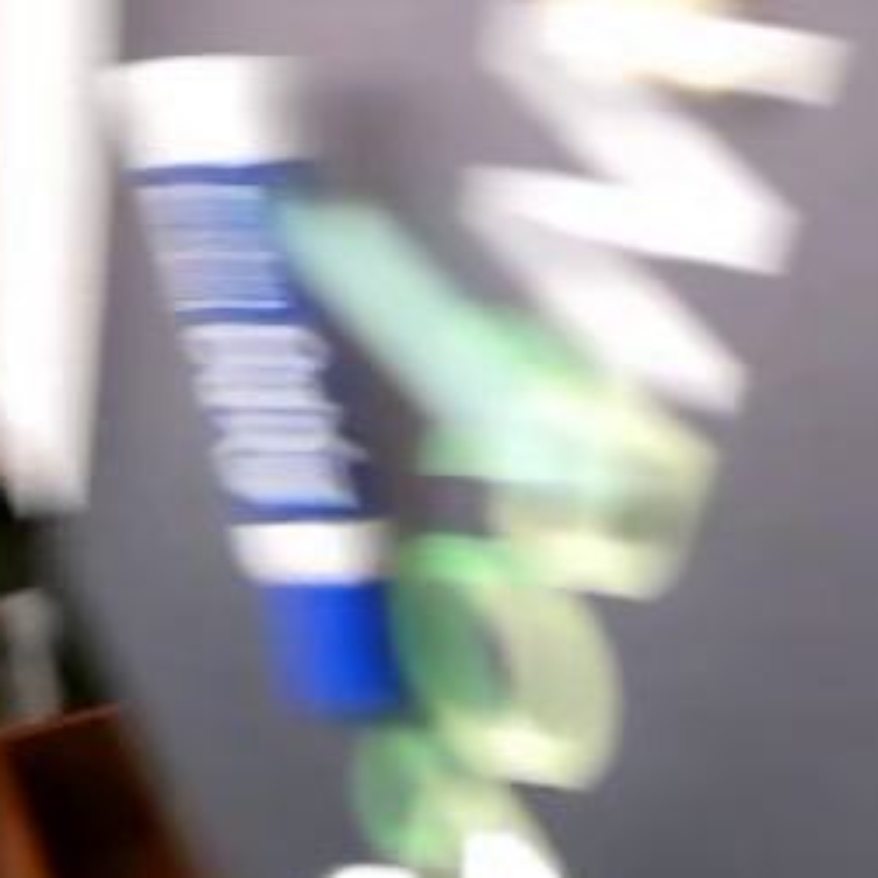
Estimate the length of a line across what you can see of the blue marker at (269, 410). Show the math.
Actual span ≈ 12.2 cm
Endpoints: (199, 58), (329, 710)
Span in the image = √((329 - 199)² + (710 - 58)²) = 665 px
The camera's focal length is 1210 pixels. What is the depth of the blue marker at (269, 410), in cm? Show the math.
Distance = focal length · actual span / span in the image = 1210 · 12.2 / 665 = 22.2 cm
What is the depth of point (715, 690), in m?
0.17
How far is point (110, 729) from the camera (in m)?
1.71
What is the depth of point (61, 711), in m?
1.83
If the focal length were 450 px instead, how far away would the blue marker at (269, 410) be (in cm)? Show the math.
Distance = focal length · actual span / span in the image = 450 · 12.2 / 665 = 8.3 cm
